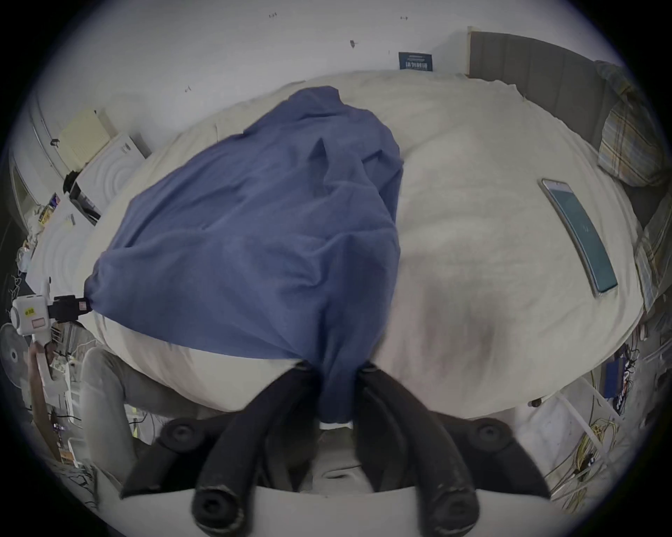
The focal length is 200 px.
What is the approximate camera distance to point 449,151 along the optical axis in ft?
0.611

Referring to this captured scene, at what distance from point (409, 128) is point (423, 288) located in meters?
0.234

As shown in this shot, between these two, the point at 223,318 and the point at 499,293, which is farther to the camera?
the point at 223,318

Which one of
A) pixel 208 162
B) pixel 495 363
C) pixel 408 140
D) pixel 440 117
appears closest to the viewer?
pixel 495 363

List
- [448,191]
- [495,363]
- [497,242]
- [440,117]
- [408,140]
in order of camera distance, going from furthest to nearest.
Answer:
[440,117]
[408,140]
[448,191]
[497,242]
[495,363]

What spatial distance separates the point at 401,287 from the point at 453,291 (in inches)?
1.45

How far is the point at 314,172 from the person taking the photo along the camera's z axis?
0.199 metres

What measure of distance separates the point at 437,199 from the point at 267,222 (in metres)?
0.156

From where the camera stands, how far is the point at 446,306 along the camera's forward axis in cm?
11.7

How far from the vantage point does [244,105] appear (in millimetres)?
559

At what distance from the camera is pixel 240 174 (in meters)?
0.237

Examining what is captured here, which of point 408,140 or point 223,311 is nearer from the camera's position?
point 223,311

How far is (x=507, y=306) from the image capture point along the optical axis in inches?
4.18

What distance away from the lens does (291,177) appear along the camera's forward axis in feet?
0.665

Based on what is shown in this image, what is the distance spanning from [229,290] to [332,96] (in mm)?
390

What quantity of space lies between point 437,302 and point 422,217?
7.2 centimetres

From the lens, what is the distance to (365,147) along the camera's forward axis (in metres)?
0.198

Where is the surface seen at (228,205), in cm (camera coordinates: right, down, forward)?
(-13.4, -7.9, 21.5)

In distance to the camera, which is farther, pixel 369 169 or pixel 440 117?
pixel 440 117

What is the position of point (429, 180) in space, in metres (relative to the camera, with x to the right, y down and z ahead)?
(0.092, -0.086, 0.169)

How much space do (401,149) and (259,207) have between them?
17.5cm

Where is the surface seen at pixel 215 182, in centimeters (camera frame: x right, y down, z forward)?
(-18.1, -13.0, 24.5)

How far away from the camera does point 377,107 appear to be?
0.886ft
